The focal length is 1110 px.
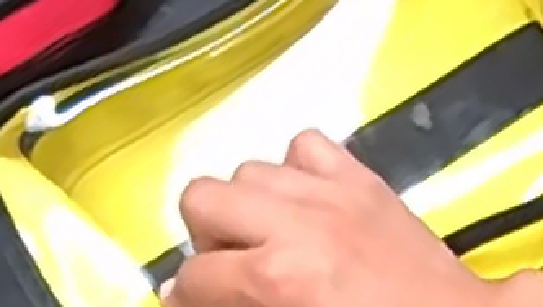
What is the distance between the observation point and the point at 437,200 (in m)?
0.404

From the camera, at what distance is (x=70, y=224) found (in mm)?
425

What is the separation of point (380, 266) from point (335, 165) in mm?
51

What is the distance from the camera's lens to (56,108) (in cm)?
45.9

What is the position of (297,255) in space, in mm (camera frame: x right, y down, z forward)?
(8, 32, 349)

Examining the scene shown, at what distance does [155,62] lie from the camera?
1.512 ft

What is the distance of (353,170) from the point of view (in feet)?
1.278

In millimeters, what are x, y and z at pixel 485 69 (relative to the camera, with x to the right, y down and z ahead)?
(81, -32, 417)

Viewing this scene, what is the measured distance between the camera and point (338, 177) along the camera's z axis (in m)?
0.386

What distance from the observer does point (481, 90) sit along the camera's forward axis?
1.366 feet

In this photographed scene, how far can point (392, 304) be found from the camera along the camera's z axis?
0.348m

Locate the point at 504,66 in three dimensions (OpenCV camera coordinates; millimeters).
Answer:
(88, -33, 416)

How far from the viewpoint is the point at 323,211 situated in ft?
1.201
